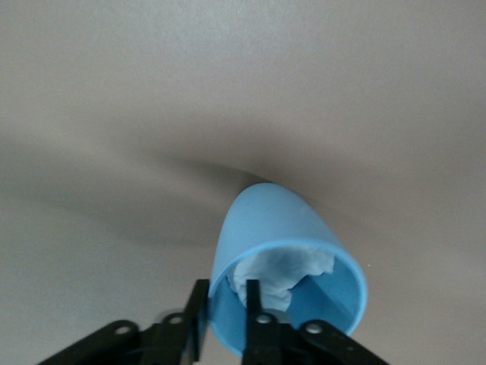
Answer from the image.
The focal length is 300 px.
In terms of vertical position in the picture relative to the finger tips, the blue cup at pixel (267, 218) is further up.
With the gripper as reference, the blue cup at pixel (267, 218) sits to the right.
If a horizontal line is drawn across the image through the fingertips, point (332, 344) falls below it.
